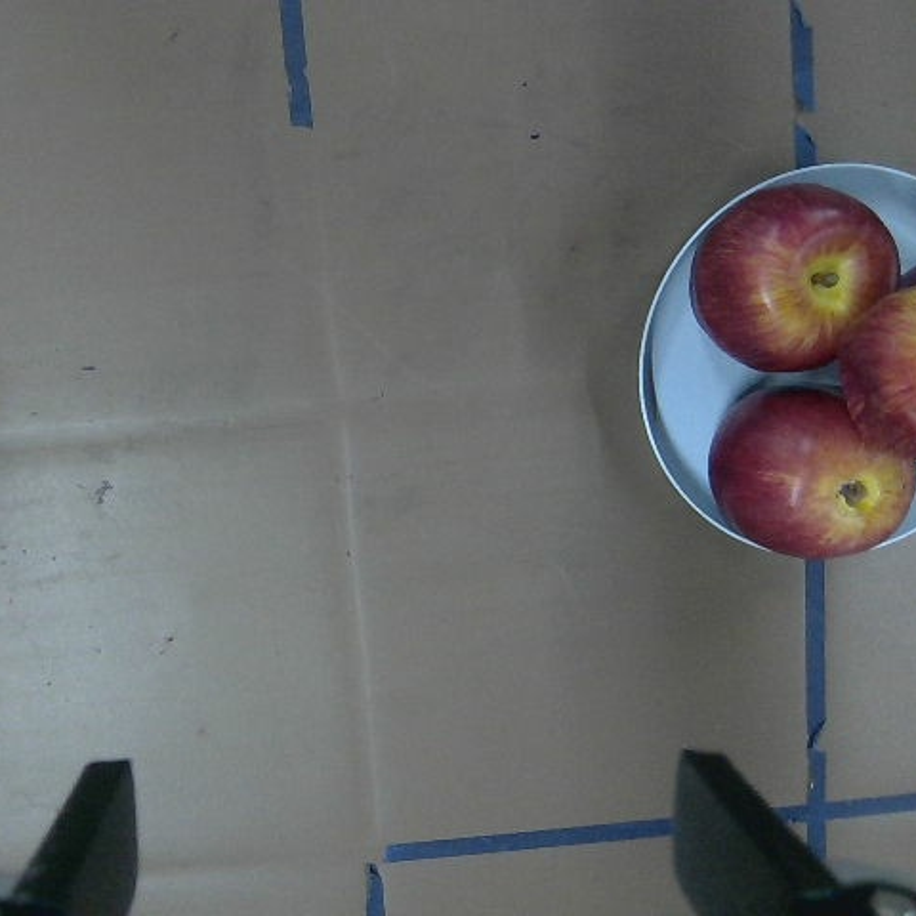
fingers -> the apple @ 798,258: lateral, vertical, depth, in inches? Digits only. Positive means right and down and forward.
6.8, -4.7, 8.3
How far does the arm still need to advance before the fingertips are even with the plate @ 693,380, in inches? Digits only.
10.8
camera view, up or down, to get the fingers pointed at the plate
up
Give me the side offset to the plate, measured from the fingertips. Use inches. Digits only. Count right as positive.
6.2
